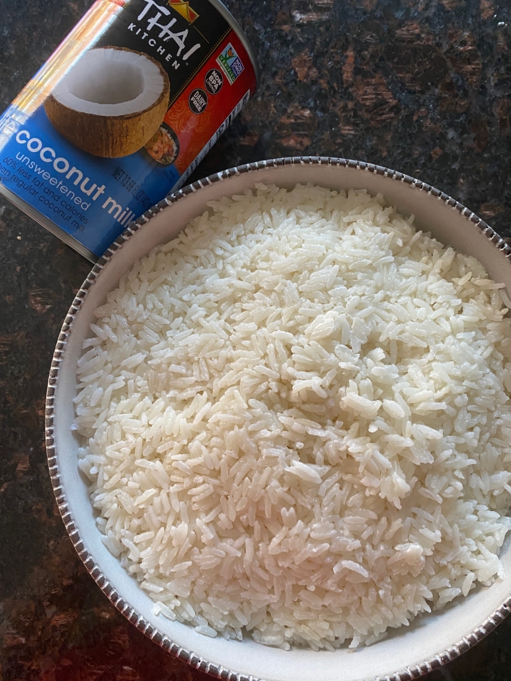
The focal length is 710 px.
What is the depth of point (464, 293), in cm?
34.6
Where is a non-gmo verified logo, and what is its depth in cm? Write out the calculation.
Location: (230, 63)
Edge pixels: (225, 47), (235, 80)
Apparent size = sqrt((235 - 225)^2 + (80 - 47)^2) = 34 px
Real size: about 1.6 cm
Depth = focal length * real size / apparent size = 710 * 1.6 / 34 = 33.4 cm
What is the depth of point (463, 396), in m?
0.323
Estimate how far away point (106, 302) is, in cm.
35.8
